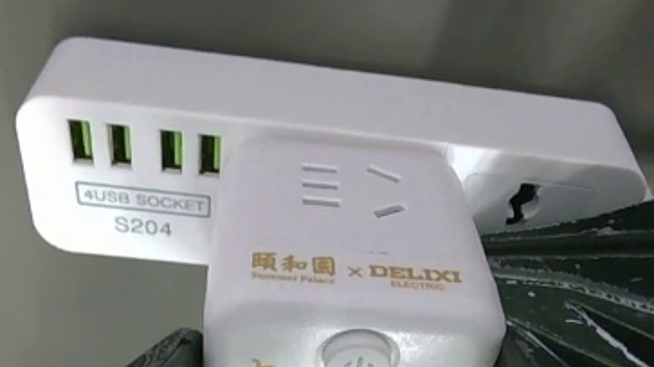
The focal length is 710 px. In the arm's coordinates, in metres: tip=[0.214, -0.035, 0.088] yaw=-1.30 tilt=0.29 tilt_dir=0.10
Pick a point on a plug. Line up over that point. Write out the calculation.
Plug: at (355, 324)
Going straight down, the gripper lands at: (347, 345)
Error right in the picture ≈ 0.001 m
Error up in the picture ≈ 0.016 m
Picture right, in the arm's axes = (cos(yaw), sin(yaw)) = (cos(-1.30), sin(-1.30)) = (0.267, -0.964)
Picture up, in the arm's axes = (-sin(yaw), cos(yaw)) = (0.964, 0.267)
Move = error right × picture right + error up × picture up = 0.001 × (0.267, -0.964) + 0.016 × (0.964, 0.267) = (0.016, 0.003) m
New position = tip + move = (0.214, -0.035) + (0.016, 0.003) = (0.230, -0.032) m
Length of the move = √(0.016² + 0.003²) = 0.016 m
Lined up to begin with (within 0.02 m)? 0.016 < 0.02, so yes
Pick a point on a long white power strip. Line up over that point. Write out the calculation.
Long white power strip: at (130, 128)
Going straight down, the gripper lands at: (347, 345)
Error right in the picture ≈ -0.051 m
Error up in the picture ≈ 0.030 m
Picture right, in the arm's axes = (cos(yaw), sin(yaw)) = (cos(-1.30), sin(-1.30)) = (0.267, -0.964)
Picture up, in the arm's axes = (-sin(yaw), cos(yaw)) = (0.964, 0.267)
Move = error right × picture right + error up × picture up = -0.051 × (0.267, -0.964) + 0.030 × (0.964, 0.267) = (0.015, 0.057) m
New position = tip + move = (0.214, -0.035) + (0.015, 0.057) = (0.229, 0.022) m
Length of the move = √(0.015² + 0.057²) = 0.059 m
Lined up to begin with (within 0.02 m)? 0.059 ≥ 0.02, so no
